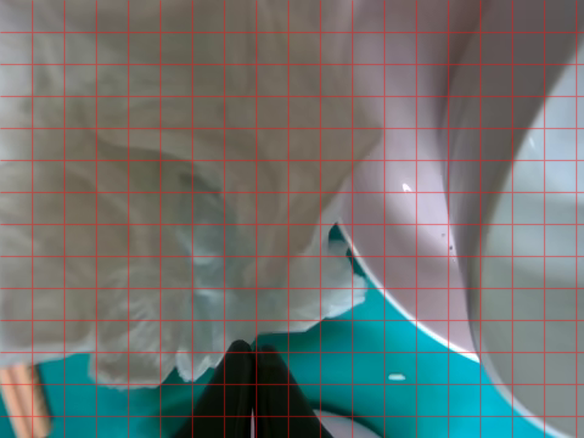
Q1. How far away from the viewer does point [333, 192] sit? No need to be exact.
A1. ~0.09 m

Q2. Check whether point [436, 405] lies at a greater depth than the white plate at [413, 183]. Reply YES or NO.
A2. YES

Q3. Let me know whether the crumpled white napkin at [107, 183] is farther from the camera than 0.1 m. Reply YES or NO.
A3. NO

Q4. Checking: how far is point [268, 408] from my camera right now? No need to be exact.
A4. ~0.06 m

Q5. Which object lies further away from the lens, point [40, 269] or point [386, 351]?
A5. point [386, 351]

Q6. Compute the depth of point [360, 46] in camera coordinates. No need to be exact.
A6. ~0.08 m

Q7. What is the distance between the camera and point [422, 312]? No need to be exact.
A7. ~0.10 m

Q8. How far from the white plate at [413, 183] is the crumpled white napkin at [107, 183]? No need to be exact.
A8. ~0.07 m

